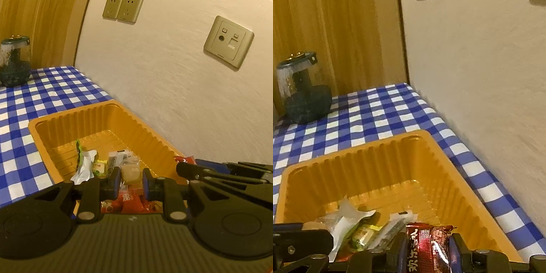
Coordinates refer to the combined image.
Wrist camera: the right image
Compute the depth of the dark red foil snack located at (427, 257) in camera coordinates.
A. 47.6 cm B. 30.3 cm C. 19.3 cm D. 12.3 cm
D
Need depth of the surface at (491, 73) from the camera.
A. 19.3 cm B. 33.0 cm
B
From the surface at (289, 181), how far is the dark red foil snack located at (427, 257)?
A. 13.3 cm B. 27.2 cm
B
